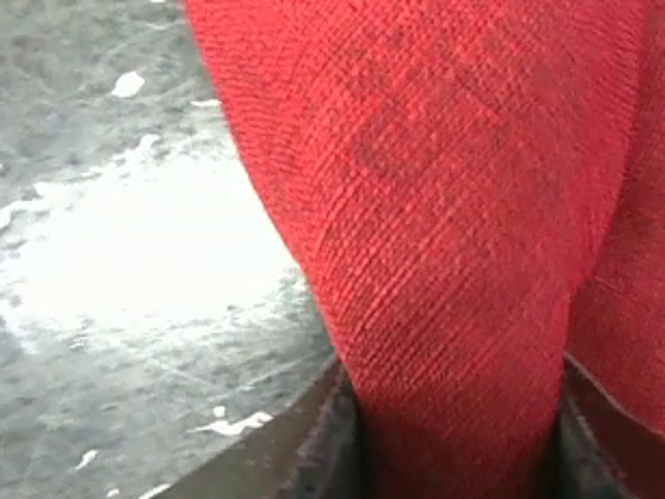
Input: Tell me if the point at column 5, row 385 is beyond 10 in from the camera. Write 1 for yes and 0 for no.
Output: 0
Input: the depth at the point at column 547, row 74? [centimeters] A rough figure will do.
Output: 11 cm
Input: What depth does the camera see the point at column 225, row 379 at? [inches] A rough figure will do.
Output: 6 in
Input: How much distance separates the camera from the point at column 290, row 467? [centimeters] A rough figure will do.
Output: 9 cm
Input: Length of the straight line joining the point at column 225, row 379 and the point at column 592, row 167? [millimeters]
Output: 77 mm
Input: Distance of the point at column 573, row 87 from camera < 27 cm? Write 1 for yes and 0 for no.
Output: 1
